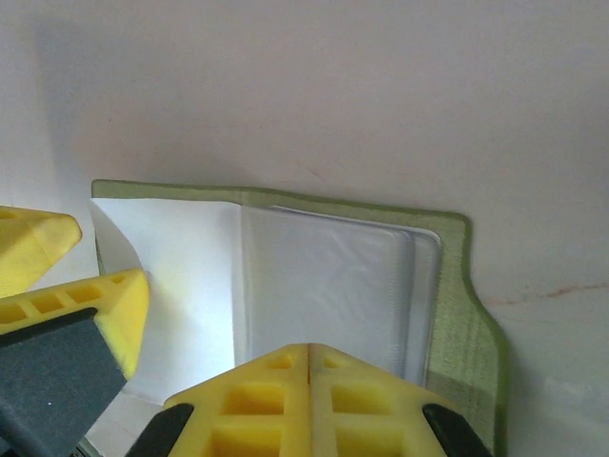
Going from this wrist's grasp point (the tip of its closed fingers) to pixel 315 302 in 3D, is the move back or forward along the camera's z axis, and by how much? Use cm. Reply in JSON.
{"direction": "forward", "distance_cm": 4.8}

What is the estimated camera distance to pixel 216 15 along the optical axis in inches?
5.83

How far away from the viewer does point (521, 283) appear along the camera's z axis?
0.096 meters

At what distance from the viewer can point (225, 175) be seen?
0.530ft

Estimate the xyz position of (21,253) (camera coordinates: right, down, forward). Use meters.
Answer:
(-0.136, 0.012, 0.179)

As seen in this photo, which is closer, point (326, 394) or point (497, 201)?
point (326, 394)

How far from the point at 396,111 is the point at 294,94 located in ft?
0.130

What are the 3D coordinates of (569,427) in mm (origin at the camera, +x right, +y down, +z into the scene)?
(69, 51, 95)

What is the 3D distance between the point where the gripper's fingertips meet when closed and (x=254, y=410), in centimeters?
2.3

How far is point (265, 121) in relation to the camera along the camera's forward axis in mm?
141

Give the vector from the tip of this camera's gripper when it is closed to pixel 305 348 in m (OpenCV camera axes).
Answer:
(-0.001, -0.006, -0.007)

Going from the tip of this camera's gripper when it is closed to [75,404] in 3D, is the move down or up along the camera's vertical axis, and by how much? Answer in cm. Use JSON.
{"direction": "down", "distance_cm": 2.7}

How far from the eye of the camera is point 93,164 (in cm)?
23.9

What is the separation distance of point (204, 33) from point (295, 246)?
96mm

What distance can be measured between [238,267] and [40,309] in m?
0.072

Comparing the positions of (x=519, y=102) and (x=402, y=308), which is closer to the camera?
(x=519, y=102)

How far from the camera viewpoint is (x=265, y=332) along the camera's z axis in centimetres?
16.2

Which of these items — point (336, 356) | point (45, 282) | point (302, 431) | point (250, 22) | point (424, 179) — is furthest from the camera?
point (45, 282)

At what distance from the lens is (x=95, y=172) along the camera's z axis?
9.43 inches

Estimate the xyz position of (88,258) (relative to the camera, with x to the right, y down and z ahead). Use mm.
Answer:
(-157, 22, 272)

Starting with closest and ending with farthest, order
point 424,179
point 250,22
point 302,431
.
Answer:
point 302,431
point 424,179
point 250,22

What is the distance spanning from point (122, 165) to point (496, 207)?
198mm

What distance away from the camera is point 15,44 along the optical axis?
0.289m

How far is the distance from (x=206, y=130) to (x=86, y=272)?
0.604ft

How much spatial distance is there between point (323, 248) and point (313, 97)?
5.2 cm

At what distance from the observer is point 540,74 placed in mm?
86
